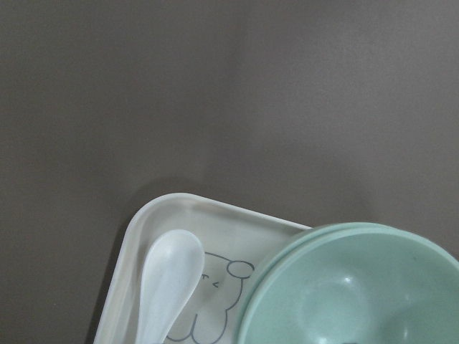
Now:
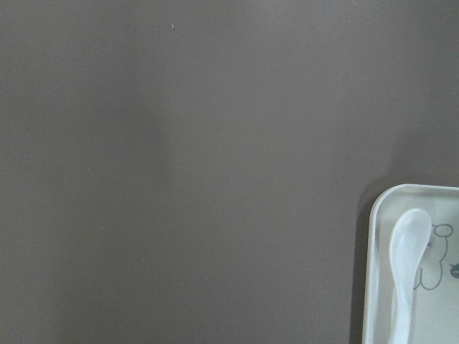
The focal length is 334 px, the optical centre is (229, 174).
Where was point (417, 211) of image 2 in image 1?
[182, 232]
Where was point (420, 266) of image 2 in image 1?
[194, 311]
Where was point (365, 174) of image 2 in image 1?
[144, 168]
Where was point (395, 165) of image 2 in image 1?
[192, 165]
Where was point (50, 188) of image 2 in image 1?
out of view
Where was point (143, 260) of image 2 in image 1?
out of view
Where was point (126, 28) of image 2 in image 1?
out of view
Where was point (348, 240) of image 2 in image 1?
[98, 253]
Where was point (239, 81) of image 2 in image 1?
out of view
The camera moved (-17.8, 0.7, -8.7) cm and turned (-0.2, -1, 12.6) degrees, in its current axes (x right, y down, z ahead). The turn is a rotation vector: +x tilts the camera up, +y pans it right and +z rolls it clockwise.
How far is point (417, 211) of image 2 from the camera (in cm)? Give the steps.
Same point in image 1: (182, 232)
Lens distortion: small
Without the rotation = (182, 232) rotated by (0.2, 1, -12.6) degrees = (202, 239)
Parallax in x = 202 − 417 = -215 px
Pixels from centre = 202 − 229 = -27 px
Depth = (focal length × move right − pixels from centre × move ahead) / parallax = (334 × (-17.8) − (-27) × (-8.7)) / (-215) = (-5945.2 − 234.9) / (-215) = -6180.1 / (-215) = 28.7 cm
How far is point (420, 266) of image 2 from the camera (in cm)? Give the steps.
Same point in image 1: (194, 311)
Lens distortion: small
Without the rotation = (194, 311) rotated by (0.2, 1, -12.6) degrees = (230, 313)
Parallax in x = 230 − 420 = -190 px
Pixels from centre = 230 − 229 = 1 px
Depth = (focal length × move right − pixels from centre × move ahead) / parallax = (334 × (-17.8) − 1 × (-8.7)) / (-190) = (-5945.2 − (-8.7)) / (-190) = -5936.5 / (-190) = 31.2 cm
